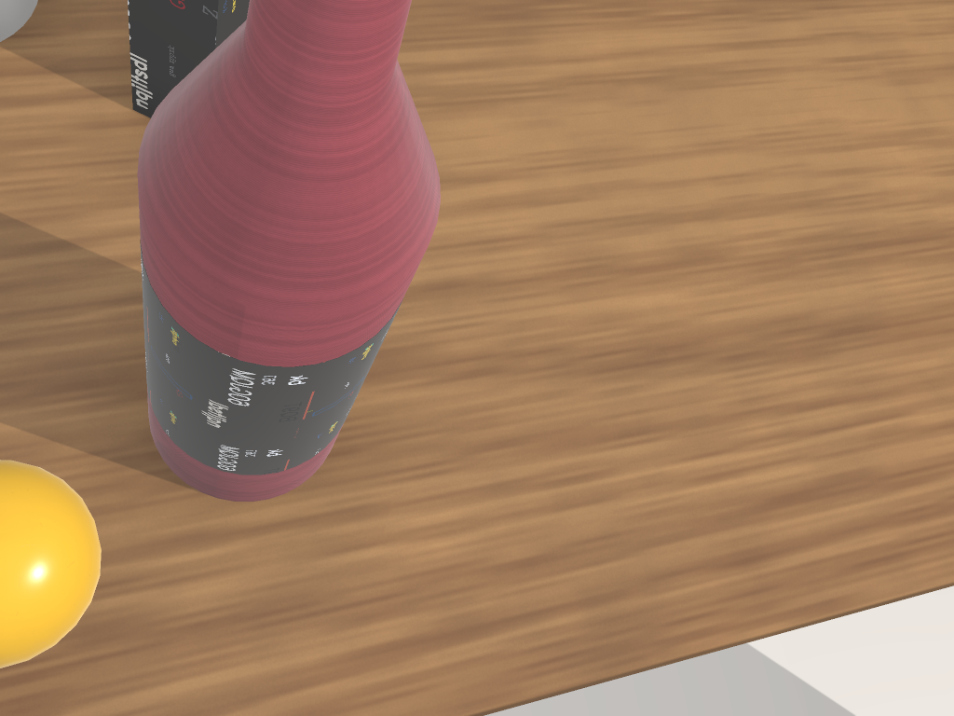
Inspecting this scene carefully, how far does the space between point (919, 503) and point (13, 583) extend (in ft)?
1.28

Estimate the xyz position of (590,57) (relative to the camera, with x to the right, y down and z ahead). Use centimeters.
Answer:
(5.8, -15.4, 55.6)

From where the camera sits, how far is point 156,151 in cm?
25.6

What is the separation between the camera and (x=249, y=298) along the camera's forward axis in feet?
0.85

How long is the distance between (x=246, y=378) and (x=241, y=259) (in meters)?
0.06

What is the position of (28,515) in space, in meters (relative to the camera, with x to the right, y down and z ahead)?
(-0.144, 0.050, 0.348)

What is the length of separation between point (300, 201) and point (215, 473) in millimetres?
183

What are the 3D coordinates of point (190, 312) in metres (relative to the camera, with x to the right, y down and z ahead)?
(-0.073, -0.012, 0.279)

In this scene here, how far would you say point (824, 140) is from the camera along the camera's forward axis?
22.71 inches

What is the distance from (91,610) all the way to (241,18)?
236 millimetres

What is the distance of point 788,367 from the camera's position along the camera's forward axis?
0.52m

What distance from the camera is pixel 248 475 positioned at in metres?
0.39

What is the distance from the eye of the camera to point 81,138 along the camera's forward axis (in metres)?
0.47

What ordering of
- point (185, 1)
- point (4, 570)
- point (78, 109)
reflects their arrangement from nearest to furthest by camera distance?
point (4, 570), point (185, 1), point (78, 109)

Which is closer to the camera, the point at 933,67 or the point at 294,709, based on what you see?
the point at 294,709

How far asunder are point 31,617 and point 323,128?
207mm

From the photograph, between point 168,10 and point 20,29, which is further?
point 20,29

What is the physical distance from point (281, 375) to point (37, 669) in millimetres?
172

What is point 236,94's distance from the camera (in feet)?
0.75

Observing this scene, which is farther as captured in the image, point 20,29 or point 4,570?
point 20,29

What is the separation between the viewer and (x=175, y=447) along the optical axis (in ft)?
1.29

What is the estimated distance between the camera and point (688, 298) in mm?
518

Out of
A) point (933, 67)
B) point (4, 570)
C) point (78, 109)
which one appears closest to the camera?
point (4, 570)
